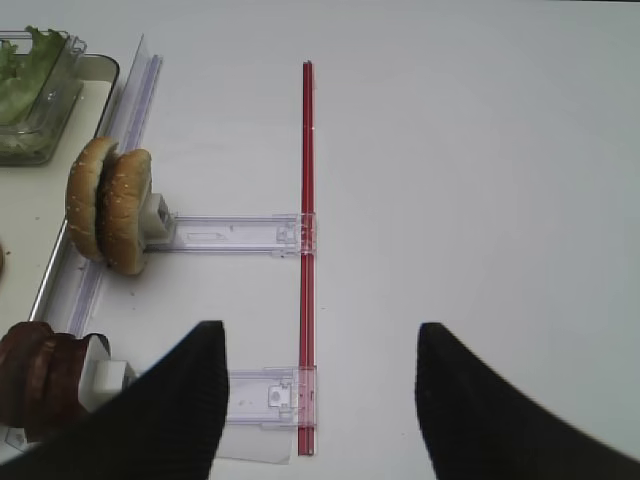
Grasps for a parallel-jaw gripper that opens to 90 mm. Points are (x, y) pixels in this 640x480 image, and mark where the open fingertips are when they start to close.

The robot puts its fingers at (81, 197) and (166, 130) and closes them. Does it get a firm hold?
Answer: No

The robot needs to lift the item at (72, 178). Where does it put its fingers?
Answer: [[49, 202], [170, 194]]

